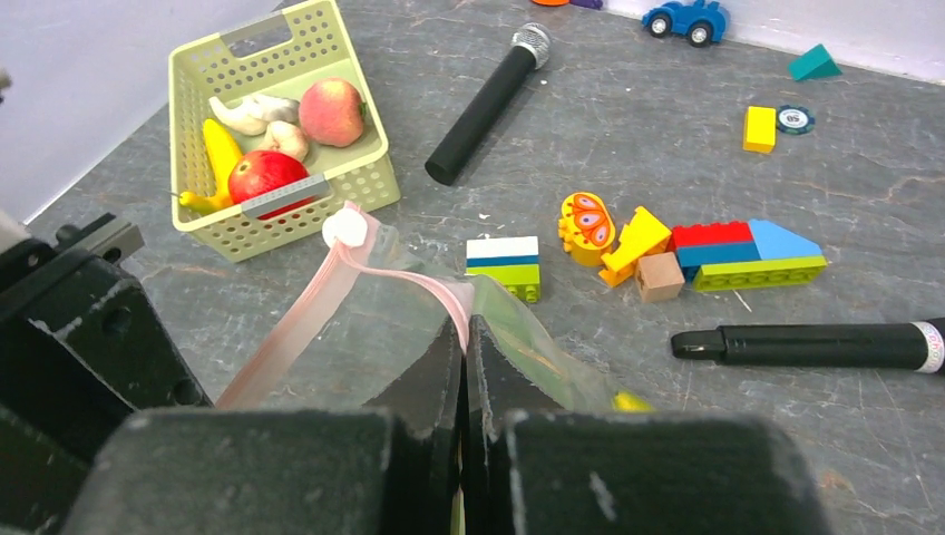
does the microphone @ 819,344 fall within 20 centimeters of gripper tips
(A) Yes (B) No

(B)

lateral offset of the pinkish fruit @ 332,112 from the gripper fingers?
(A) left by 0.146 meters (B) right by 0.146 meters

(A)

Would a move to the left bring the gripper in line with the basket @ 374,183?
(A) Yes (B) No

(A)

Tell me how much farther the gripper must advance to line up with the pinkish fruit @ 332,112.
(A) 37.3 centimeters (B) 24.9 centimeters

(A)

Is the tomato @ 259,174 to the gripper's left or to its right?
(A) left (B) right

(A)

